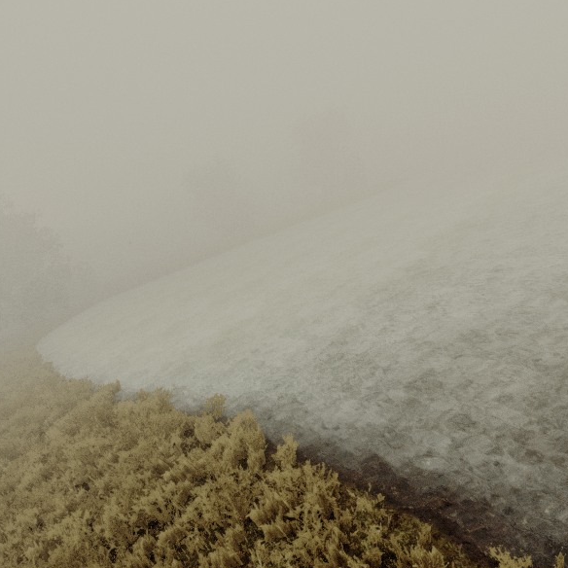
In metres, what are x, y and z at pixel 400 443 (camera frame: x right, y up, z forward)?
(1.70, -2.35, 4.57)

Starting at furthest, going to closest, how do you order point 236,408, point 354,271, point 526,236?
point 354,271 > point 526,236 > point 236,408

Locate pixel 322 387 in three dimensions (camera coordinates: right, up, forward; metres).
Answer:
(0.81, -2.19, 6.58)

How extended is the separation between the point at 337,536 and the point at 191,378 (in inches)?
266

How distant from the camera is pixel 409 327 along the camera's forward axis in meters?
7.58

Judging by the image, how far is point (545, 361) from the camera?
5063 mm

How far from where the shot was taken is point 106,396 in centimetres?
918

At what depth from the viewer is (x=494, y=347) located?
5797mm

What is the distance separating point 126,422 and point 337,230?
24919 mm

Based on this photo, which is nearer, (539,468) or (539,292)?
(539,468)

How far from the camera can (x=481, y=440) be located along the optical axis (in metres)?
4.19

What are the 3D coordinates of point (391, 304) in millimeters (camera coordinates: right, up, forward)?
(3160, -618, 9159)

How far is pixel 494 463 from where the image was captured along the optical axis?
3.85m

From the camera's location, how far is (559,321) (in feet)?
19.1

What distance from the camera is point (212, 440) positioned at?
5.49 meters

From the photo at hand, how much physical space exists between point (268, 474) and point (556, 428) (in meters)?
3.85

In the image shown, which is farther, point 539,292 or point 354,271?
point 354,271

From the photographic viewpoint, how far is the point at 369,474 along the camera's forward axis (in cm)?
423

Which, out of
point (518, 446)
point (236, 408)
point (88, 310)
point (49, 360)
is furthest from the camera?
point (88, 310)

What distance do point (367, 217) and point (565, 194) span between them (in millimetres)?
17026

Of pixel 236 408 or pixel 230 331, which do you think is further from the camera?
pixel 230 331
